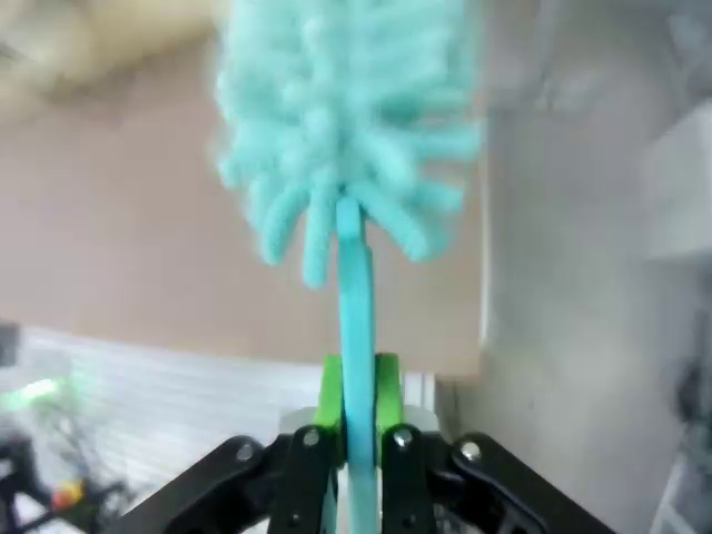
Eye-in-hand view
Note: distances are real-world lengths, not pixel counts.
> What's the as-the-crow-flies distance from the spot at [169, 461] to the spot at [574, 387]?
roughly 119.9 centimetres
> distance from camera to the spot at [574, 387]?
roughly 116.7 centimetres
> I need to know which of the spot at [521, 382] and the spot at [169, 461] is farther from the camera.
the spot at [521, 382]
> How far from the camera would you say the spot at [165, 124] is?
roughly 55.4 centimetres
> From where this photo was taken, how far away is the spot at [444, 267]?
roughly 44.3 centimetres
> Compute the norm of the vector from the spot at [444, 267] to the spot at [225, 207].
roughly 29.4 centimetres
> Could you estimate how far the spot at [497, 387] is from the camera?
roughly 122.7 centimetres
> What depth would a depth sensor at the camera report for the spot at [225, 207]?
roughly 51.4 centimetres
